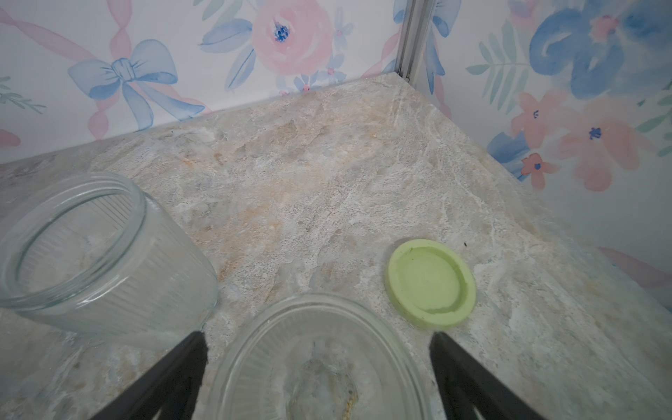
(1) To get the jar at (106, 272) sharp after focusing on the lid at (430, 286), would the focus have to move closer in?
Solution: yes
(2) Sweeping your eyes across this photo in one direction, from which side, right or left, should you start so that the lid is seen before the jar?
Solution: right
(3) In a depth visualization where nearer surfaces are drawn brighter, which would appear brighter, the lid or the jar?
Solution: the jar
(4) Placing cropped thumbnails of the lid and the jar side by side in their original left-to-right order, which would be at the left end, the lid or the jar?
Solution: the jar
